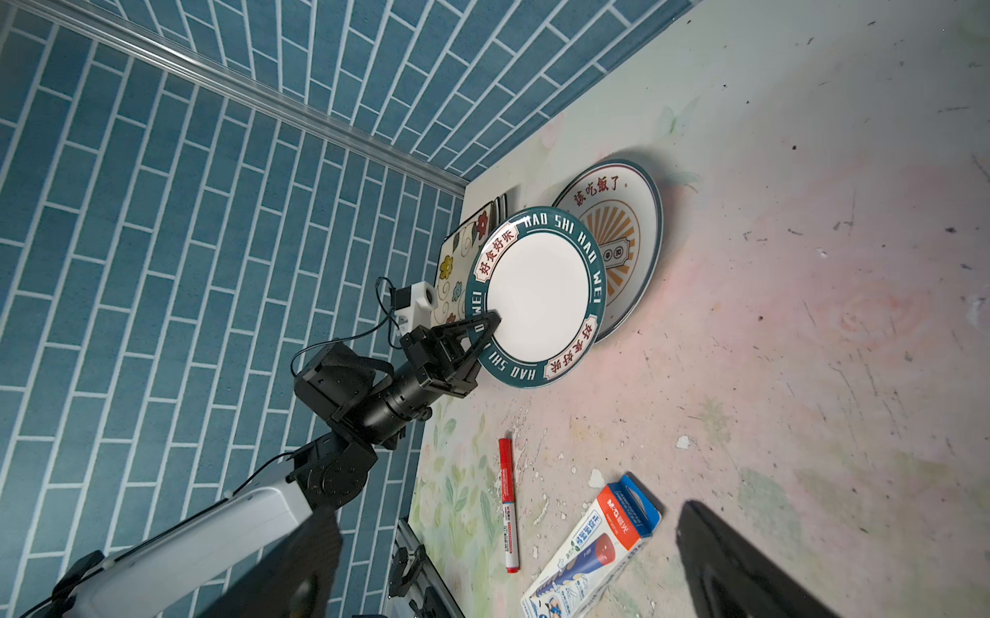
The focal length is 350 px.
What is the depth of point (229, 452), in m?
0.617
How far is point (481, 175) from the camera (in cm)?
73.8
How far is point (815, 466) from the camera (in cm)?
21.4
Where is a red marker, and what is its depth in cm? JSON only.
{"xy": [510, 531], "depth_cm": 43.1}
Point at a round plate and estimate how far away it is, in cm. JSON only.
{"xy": [538, 273], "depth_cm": 37.5}
